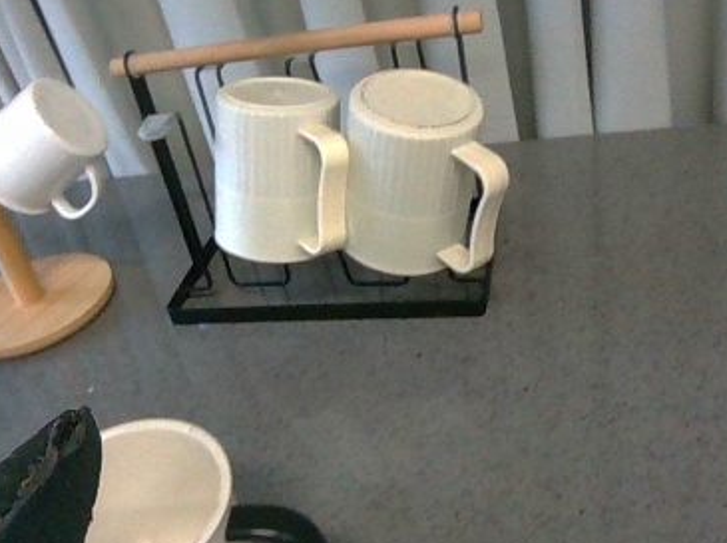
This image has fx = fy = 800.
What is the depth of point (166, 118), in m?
0.48
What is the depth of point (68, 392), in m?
0.53
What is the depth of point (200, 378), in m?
0.51
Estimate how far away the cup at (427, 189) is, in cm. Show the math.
Physical size ≈ 11.6 cm
Opposite edges: (426, 273), (429, 73)
Size in pixels = √((429 - 426)² + (273 - 73)²) = 200 px
Distance from the camera = focal length × physical size / size in pixels = 800 × 11.6 / 200 = 46.4 cm
